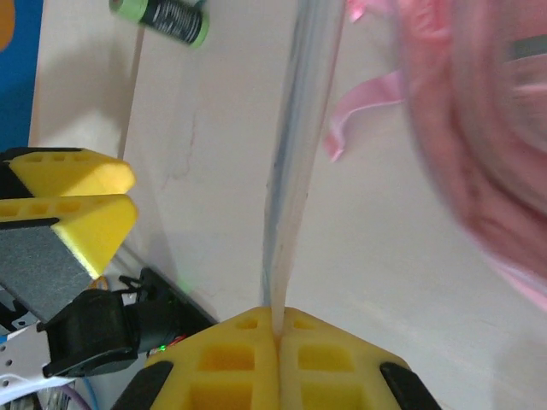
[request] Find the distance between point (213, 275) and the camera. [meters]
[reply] Around 0.412 meters.
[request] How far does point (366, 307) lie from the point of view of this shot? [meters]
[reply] Roughly 0.276 meters from the viewpoint.
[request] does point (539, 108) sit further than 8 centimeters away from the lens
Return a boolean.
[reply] true
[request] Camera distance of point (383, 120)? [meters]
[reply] Its depth is about 0.271 meters.
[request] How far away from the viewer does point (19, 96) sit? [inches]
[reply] The camera is 20.3 inches from point (19, 96).
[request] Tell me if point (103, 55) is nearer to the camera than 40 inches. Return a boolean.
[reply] true
